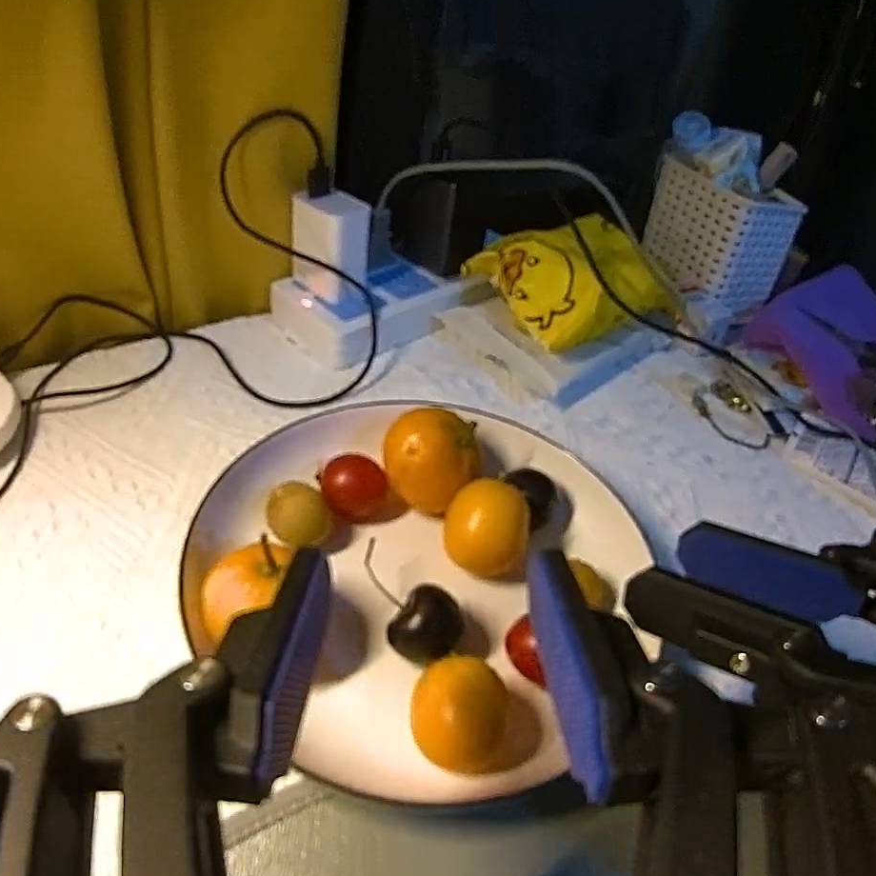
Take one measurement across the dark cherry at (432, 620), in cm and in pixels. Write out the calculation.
Real span: about 2.6 cm
Opposite edges: (406, 659), (450, 595)
Span in the image = sqrt((450 - 406)^2 + (659 - 595)^2) = 78 px
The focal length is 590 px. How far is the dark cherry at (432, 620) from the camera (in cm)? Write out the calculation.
Depth = focal length * real span / span in the image = 590 * 2.6 / 78 = 19.7 cm
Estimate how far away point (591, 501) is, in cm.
24.6
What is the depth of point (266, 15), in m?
0.226
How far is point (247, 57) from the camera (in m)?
0.241
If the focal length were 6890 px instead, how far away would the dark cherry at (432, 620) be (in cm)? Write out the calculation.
Depth = focal length * real span / span in the image = 6890 * 2.6 / 78 = 229.7 cm
